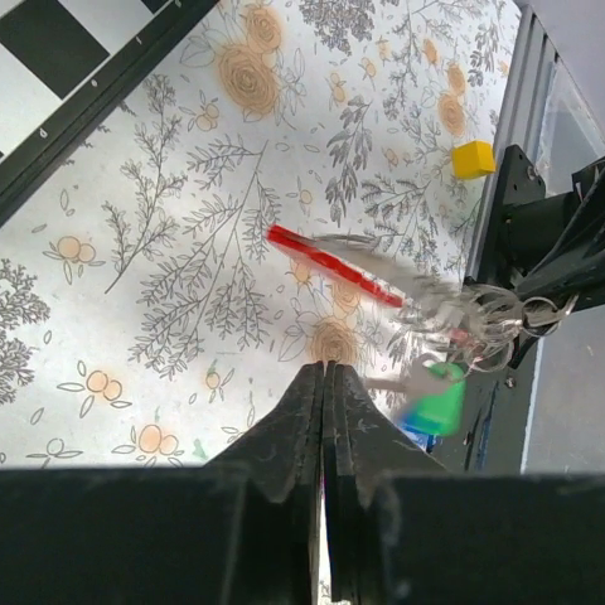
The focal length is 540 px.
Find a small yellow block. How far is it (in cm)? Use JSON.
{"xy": [472, 156], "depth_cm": 45.8}
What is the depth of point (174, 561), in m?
0.030
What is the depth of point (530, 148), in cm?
57.2
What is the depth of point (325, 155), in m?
0.362
